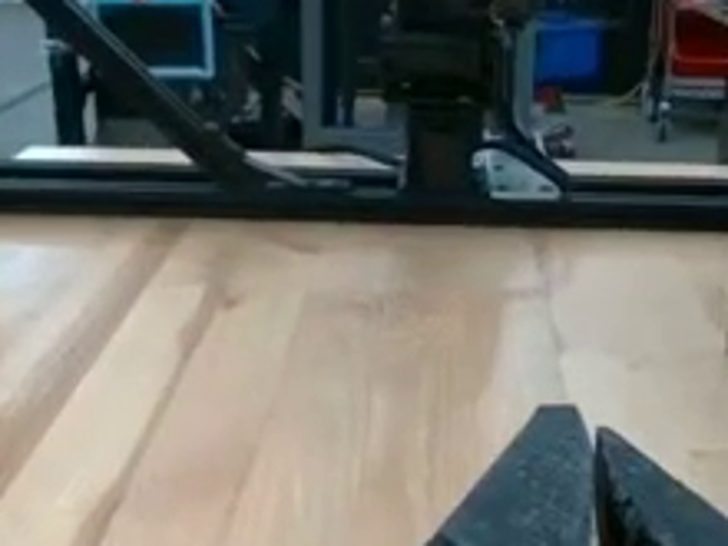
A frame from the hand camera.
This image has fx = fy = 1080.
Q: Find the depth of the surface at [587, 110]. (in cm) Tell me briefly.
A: The surface at [587, 110] is at a depth of 481 cm.
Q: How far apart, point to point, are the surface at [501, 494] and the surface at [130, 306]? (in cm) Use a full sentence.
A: Measured point to point, the surface at [501, 494] and the surface at [130, 306] are 55 cm apart.
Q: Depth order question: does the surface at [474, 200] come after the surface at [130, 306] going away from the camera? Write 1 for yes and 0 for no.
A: 1
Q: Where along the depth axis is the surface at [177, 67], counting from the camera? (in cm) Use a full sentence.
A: The camera is separated from the surface at [177, 67] by 275 cm.
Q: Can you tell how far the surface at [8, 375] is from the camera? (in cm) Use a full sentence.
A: Looking through the camera, the surface at [8, 375] is about 54 cm away.
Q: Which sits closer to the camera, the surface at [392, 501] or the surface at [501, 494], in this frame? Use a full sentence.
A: Of the two, the surface at [392, 501] and the surface at [501, 494], the one nearest the camera is the surface at [501, 494].
